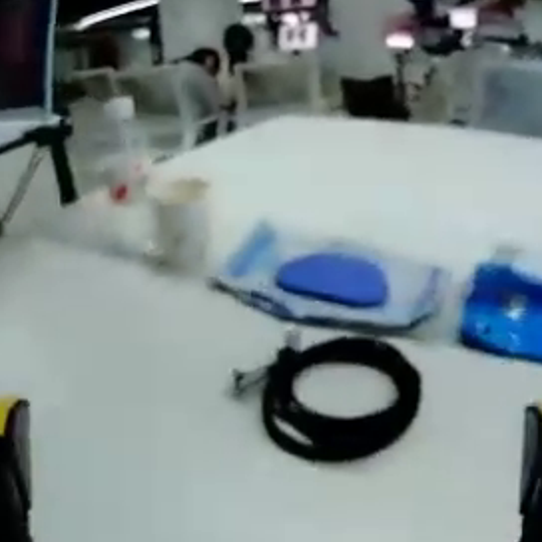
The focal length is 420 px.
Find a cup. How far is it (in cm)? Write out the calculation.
Pixel: (182, 200)
Edges: (156, 227), (209, 224)
Apparent size = √((209 − 156)² + (227 − 224)²) = 53 px
True size ≈ 5.7 cm
Depth = focal length × true size ÷ apparent size = 420 × 5.7 ÷ 53 = 45.2 cm
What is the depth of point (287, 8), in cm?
325.5
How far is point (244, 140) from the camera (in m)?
0.961
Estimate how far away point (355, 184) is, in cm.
63.8
